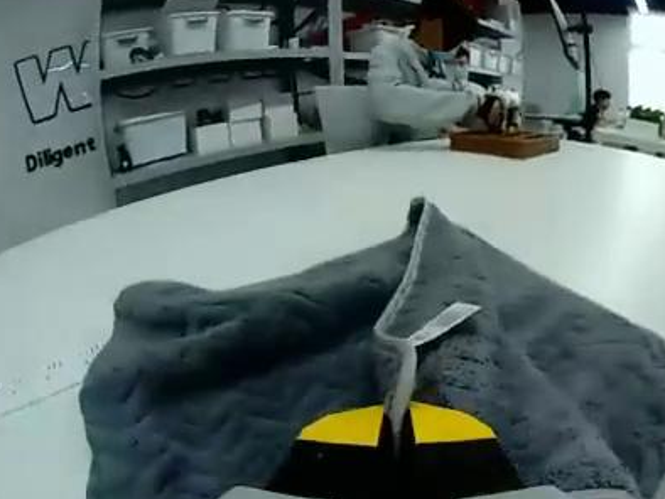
### Distance of pixel (277, 46) from the lens?
The depth is 2.477 meters.

### How far away does pixel (500, 467) sit from the point where this was shot?
It's 0.065 meters away.

### How much is the distance from pixel (375, 0) to pixel (500, 467)?
Somewhere around 3.073 meters.

### What depth does the camera see pixel (421, 152) at?
Estimated at 0.997 meters.

### Order pixel (368, 425) and pixel (375, 0) by distance to the camera: which is closest?
Pixel (368, 425) is closer.

### Pixel (638, 279) vs pixel (600, 108): is the first one farther from the camera? True or false?
false

### What's the distance between pixel (368, 425) and pixel (638, 279)?
Best guess: 0.330 meters.

### I need the actual distance from pixel (421, 152) to pixel (277, 46), not the on-screen one.
That's roughly 2.103 meters.

